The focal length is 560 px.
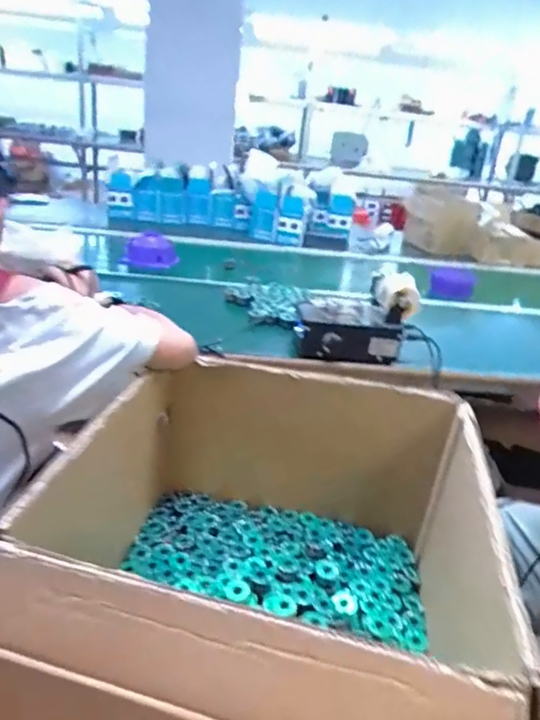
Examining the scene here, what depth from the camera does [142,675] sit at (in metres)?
0.436

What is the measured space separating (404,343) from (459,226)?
1.104m

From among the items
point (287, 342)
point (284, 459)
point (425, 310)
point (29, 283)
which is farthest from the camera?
point (425, 310)

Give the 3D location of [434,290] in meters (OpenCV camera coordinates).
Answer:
(0.473, -0.199, 1.599)

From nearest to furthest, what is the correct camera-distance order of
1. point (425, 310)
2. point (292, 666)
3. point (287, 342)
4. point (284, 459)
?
1. point (292, 666)
2. point (284, 459)
3. point (287, 342)
4. point (425, 310)

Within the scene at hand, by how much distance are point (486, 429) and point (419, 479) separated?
1.254 m

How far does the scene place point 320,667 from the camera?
0.422 meters

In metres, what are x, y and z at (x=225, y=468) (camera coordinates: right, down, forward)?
(-0.075, 0.185, 0.940)

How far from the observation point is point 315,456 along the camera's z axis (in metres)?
0.920

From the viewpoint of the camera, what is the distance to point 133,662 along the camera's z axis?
0.437 meters

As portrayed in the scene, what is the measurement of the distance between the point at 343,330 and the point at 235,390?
0.232 m

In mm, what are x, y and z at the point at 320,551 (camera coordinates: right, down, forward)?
(77, 290, 841)

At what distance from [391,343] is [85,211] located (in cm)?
137.9

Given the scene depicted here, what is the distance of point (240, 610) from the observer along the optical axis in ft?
1.446

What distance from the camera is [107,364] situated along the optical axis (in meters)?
0.738

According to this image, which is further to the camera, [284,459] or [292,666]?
[284,459]

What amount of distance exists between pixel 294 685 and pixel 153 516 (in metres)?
0.516

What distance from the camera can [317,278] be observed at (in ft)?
5.859

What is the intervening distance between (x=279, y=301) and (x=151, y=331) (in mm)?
511

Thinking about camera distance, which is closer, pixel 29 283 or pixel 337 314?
pixel 29 283

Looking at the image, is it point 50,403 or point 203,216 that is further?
point 203,216

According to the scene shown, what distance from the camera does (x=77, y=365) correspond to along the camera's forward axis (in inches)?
27.88

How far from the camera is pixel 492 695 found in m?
0.394
